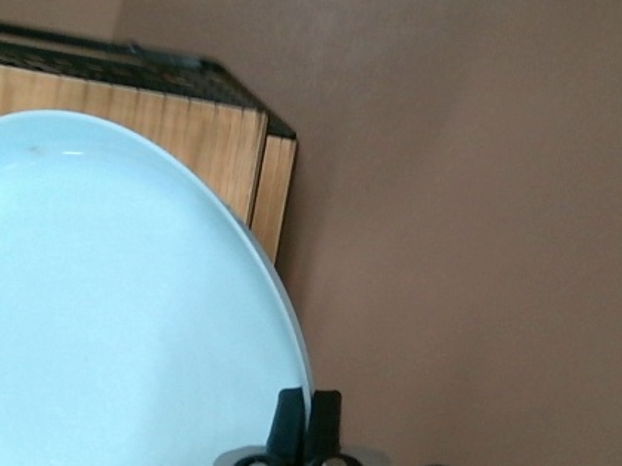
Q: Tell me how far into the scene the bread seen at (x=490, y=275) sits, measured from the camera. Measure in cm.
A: No bread in view, so I can't say.
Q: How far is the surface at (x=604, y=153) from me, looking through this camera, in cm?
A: 40.7 centimetres.
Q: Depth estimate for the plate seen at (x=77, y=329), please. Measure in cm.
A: 18.5 centimetres.
